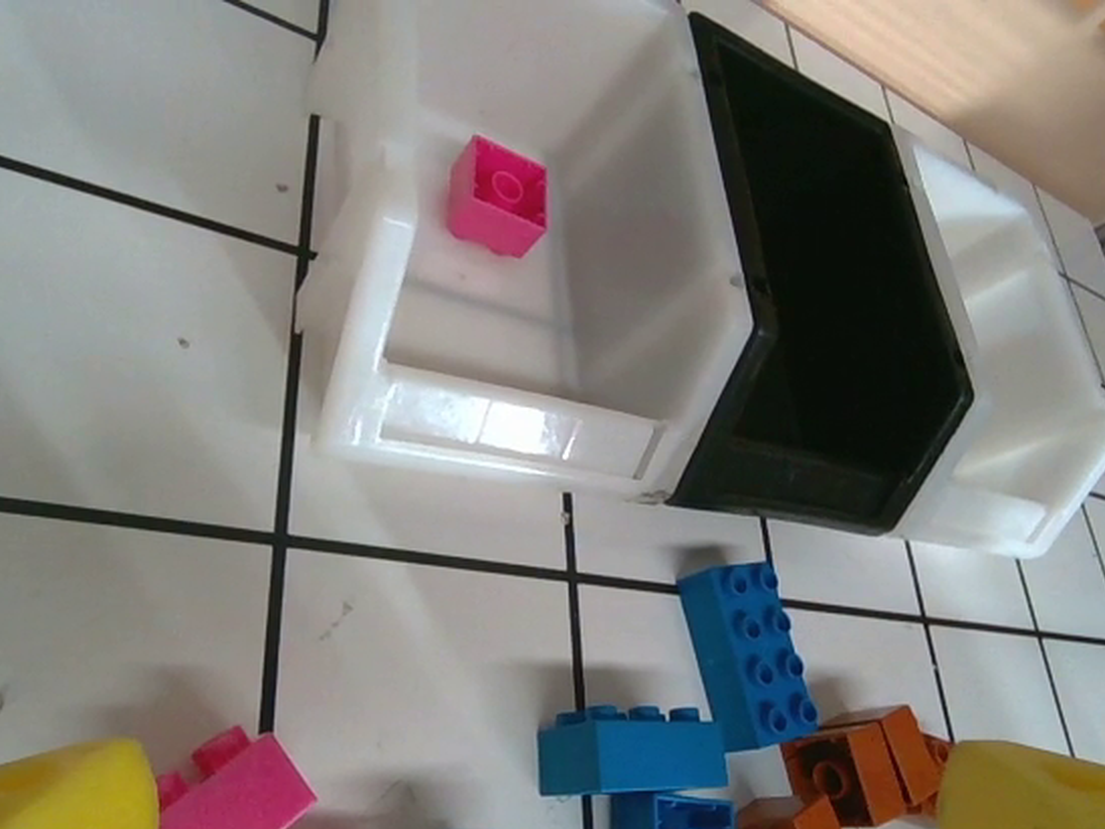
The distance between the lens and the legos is 22.5 cm.
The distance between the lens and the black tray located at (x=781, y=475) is 29.0 cm.
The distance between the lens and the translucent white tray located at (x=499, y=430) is 23.1 cm.
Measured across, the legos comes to 2.1 cm.
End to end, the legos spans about 5.6 cm.
